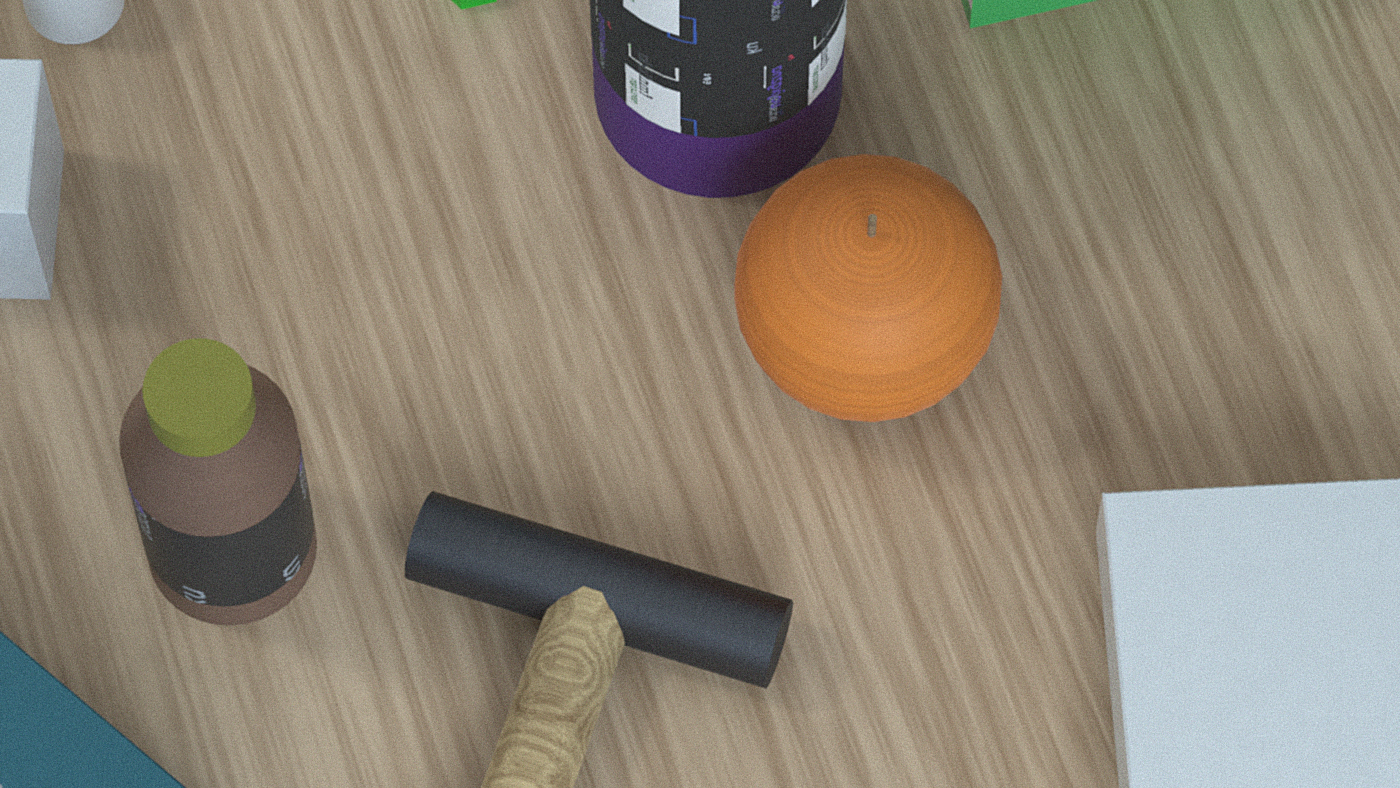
Work out how far the bottle at pixel (218, 485) is from the camera's viewpoint.
Options: 1.43 m | 7.15 m | 4.18 m | 2.44 m
1.43 m
So how far away from us is the hammer at pixel (585, 623) in this picture?
Options: 0.17 m | 0.35 m | 1.48 m | 0.72 m
1.48 m
Along the viewing direction, how far away is pixel (1002, 105)?
Options: 1.58 m | 2.35 m
1.58 m
How far away from the viewer does pixel (1087, 785) sit?
Options: 1.49 m | 0.17 m | 0.35 m | 0.72 m
1.49 m
Estimate how far the hammer at pixel (585, 623) lies from the bottle at pixel (218, 485) in the physical scene.
Options: 0.32 m | 0.12 m | 0.20 m
0.12 m
What's the distance to pixel (972, 595) from the camera position?
Options: 2.98 m | 1.51 m
1.51 m
What's the distance to pixel (366, 674) from the camera position?
Options: 2.96 m | 0.39 m | 0.76 m | 1.50 m
1.50 m
